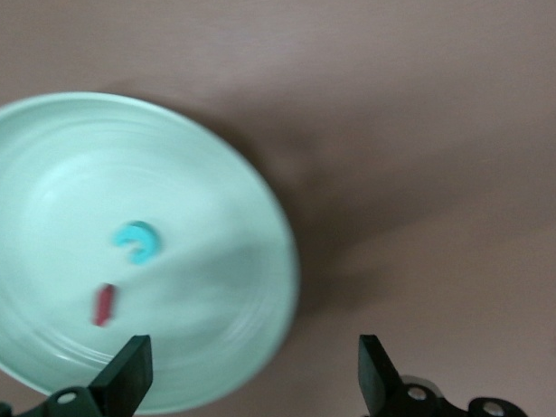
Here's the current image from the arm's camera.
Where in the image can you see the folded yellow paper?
No folded yellow paper in this image.

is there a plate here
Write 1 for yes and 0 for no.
1

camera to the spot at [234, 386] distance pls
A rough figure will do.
Approx. 22 centimetres.

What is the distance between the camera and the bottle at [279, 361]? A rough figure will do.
Not in view.

